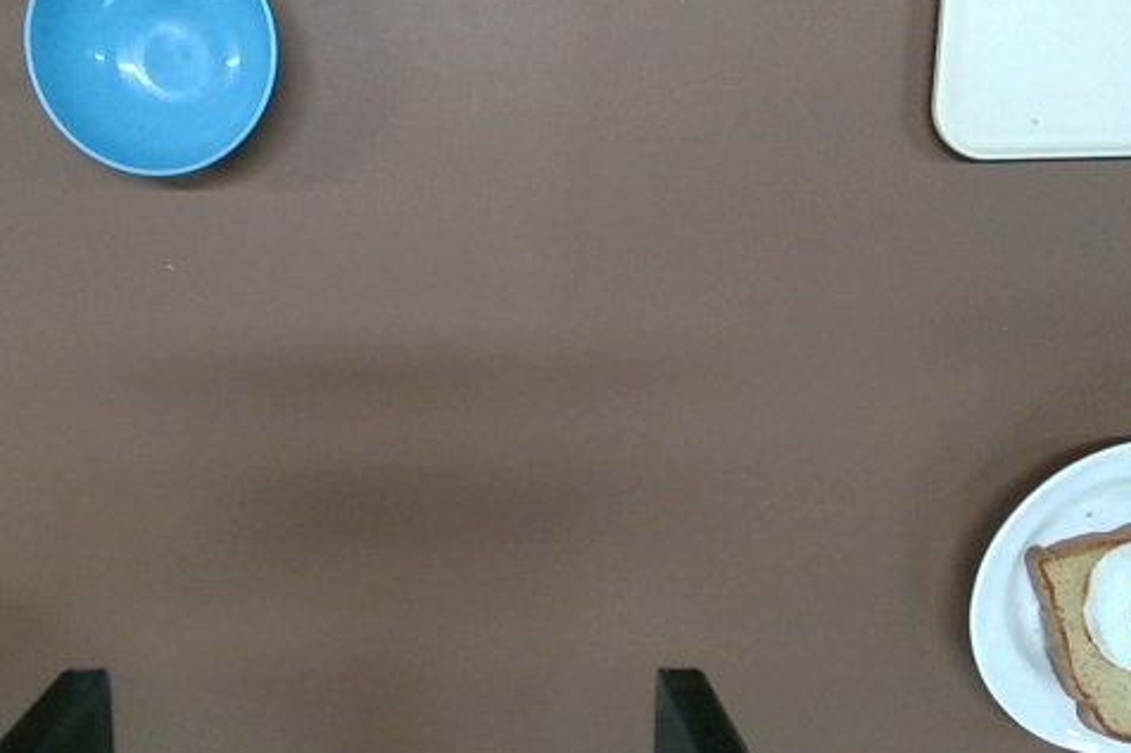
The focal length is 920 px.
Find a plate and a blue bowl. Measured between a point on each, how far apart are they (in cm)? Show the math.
Plate: pixel (1127, 483), depth: about 57.9 cm
Blue bowl: pixel (148, 22), depth: about 52.8 cm
Offset across the image: about 66.3 cm
Depth offset = 57.9 - 52.8 = 5.1 cm
Straight-line distance = sqrt(offset across the image^2 + depth offset^2) = sqrt(66.3^2 + 5.1^2) = 66.5 cm
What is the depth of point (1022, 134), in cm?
55.4
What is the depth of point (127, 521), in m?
0.603
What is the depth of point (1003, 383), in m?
0.587
